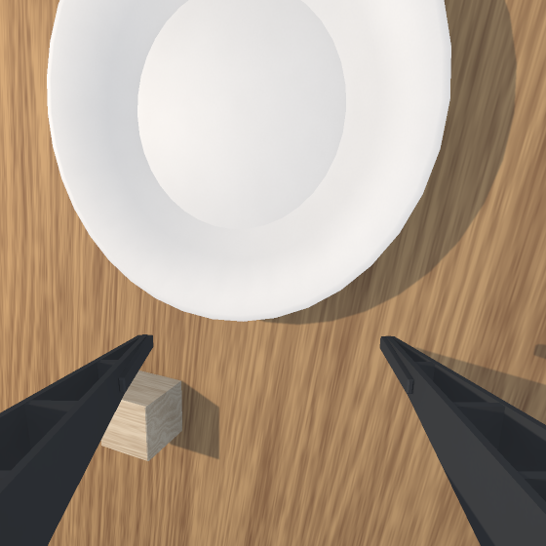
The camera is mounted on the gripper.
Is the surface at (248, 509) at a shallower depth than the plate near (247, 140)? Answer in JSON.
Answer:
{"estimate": false}
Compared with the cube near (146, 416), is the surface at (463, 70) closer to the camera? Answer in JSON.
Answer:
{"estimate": true}
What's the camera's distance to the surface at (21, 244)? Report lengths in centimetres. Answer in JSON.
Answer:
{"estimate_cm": 29.2}
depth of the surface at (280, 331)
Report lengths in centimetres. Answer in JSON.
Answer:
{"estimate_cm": 22.9}
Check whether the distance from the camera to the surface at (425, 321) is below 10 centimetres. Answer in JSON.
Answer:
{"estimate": false}
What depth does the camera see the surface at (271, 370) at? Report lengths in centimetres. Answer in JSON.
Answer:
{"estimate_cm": 23.6}
